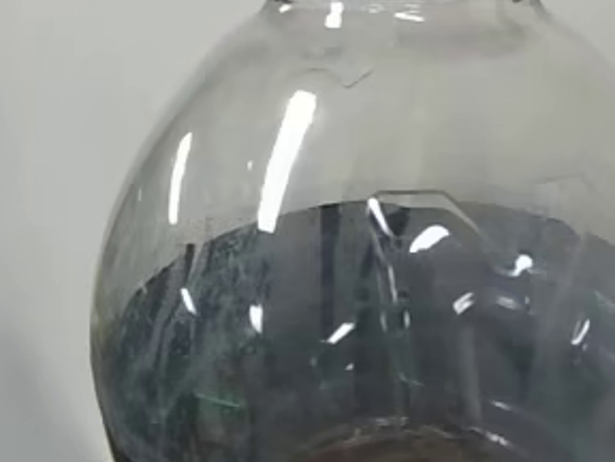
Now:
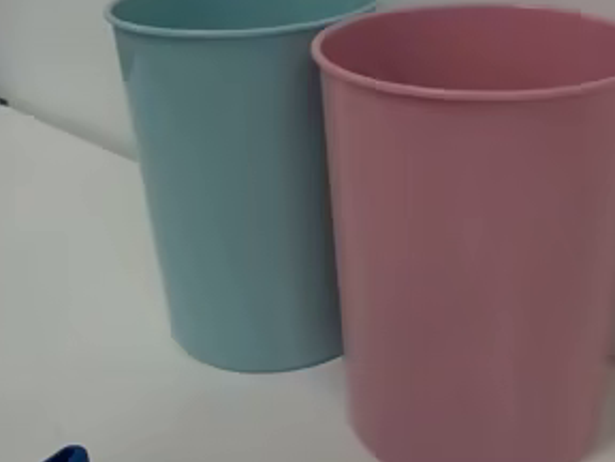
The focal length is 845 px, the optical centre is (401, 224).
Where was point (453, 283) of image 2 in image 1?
out of view
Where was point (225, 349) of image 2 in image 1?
out of view
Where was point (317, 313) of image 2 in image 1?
out of view
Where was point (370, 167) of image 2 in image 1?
out of view
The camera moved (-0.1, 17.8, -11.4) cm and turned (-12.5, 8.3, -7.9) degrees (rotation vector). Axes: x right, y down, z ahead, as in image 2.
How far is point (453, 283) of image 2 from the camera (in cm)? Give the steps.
Same point in image 1: out of view, so can't triangulate
Estimated depth: about 38.6 cm
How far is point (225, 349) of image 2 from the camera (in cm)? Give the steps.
Same point in image 1: out of view, so can't triangulate
Estimated depth: about 53.3 cm
